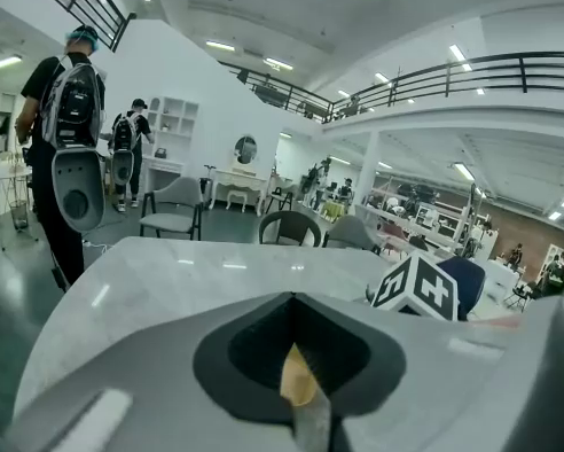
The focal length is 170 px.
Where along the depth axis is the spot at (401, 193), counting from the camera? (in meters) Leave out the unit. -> 2.606
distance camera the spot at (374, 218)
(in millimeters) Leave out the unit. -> 2131
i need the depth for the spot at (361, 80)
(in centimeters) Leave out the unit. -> 460.2
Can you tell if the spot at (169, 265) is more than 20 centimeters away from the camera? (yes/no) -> yes
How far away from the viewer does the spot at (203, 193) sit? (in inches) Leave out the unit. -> 111.8
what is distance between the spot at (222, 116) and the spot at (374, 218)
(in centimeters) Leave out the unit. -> 310.4
